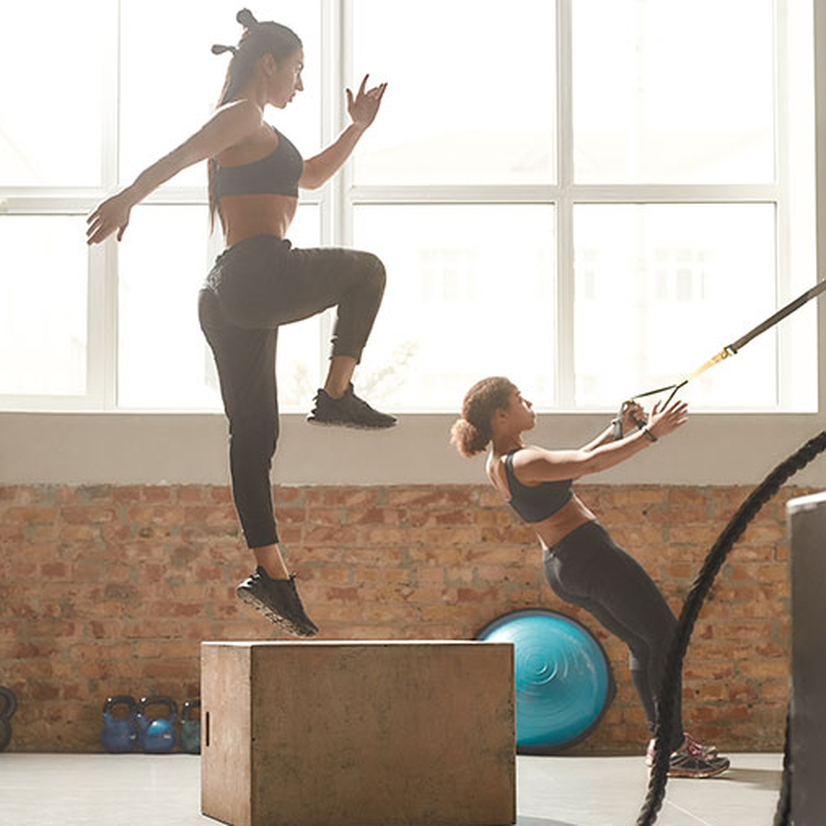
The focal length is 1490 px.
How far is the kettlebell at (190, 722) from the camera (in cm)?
645.3
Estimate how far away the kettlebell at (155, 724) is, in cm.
640.6
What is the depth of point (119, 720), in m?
6.465
